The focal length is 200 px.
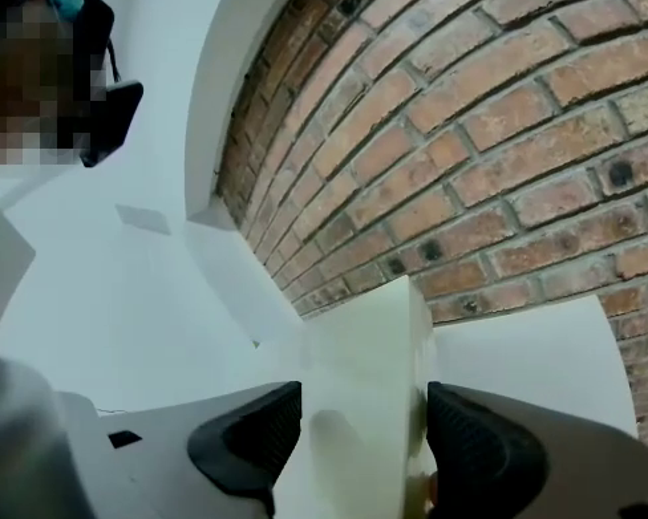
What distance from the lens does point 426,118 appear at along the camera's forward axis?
0.235 meters

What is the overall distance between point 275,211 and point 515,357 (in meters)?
0.633

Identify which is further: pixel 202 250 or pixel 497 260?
pixel 202 250

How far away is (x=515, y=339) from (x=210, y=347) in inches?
34.22

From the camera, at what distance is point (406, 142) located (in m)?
0.270

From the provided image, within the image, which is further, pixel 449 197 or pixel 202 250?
pixel 202 250

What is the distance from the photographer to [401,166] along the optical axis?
292 millimetres

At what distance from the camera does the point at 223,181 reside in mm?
736

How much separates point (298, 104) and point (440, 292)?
0.475 m

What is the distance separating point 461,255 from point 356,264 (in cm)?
23.0

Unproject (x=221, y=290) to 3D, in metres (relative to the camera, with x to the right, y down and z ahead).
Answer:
(-0.389, 0.107, 0.726)

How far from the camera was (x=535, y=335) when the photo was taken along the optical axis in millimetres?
175

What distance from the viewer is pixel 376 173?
328 millimetres

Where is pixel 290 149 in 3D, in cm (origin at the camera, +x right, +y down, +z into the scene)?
(-8.2, -25.3, 44.3)

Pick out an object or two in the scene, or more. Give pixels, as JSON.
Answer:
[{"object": "white tabletop", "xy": [543, 355]}]

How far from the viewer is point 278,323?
2.529 feet

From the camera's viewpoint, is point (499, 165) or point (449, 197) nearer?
point (499, 165)

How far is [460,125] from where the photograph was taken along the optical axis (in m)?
0.209
